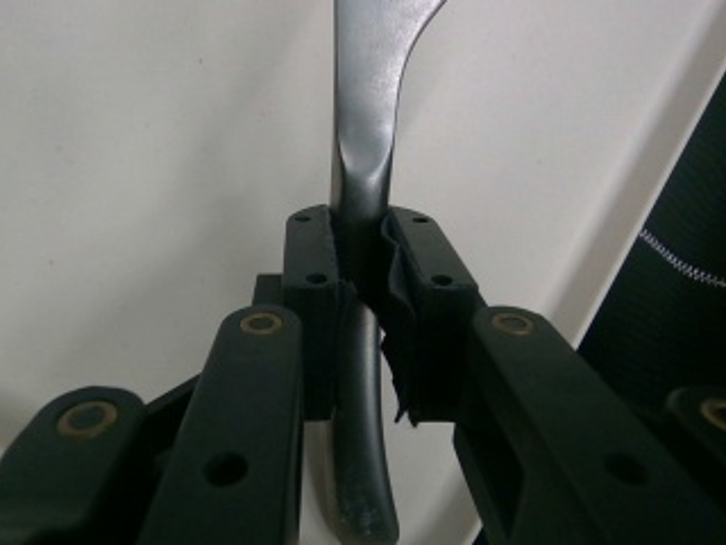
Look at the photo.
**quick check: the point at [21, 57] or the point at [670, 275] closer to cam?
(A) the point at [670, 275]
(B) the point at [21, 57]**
(B) the point at [21, 57]

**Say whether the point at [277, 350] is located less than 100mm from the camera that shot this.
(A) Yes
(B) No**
(A) Yes

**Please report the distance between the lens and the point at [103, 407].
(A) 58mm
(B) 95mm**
(A) 58mm

